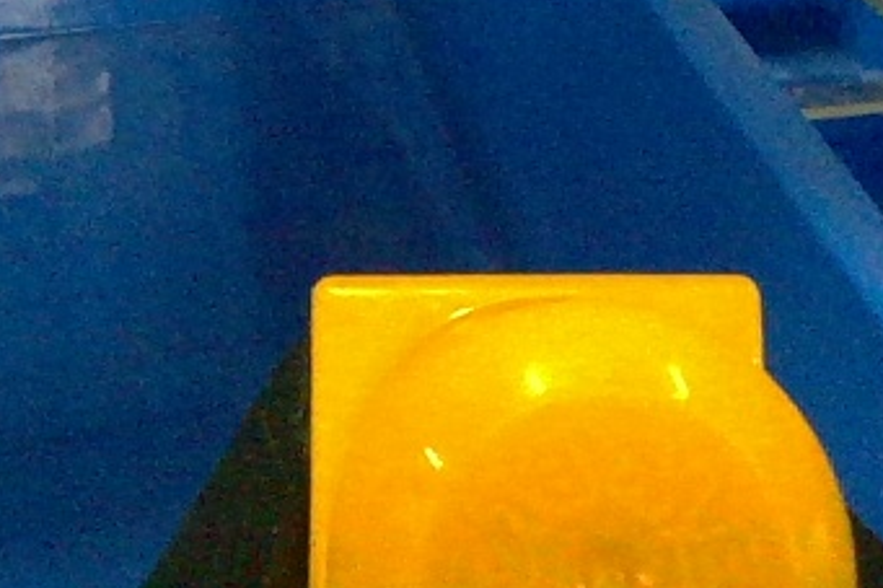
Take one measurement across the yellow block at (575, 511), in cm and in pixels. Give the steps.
Physical size ≈ 3.3 cm
Endpoints: (312, 511), (848, 511)
Size in pixels = 848 - 312 = 536 px
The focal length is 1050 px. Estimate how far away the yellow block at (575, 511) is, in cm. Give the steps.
Distance = focal length · physical size / size in pixels = 1050 · 3.3 / 536 = 6.5 cm
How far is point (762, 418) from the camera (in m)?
0.06
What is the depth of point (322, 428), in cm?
7.2
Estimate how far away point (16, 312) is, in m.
0.42
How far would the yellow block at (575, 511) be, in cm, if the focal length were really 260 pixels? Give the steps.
Distance = focal length · physical size / size in pixels = 260 · 3.3 / 536 = 1.6 cm
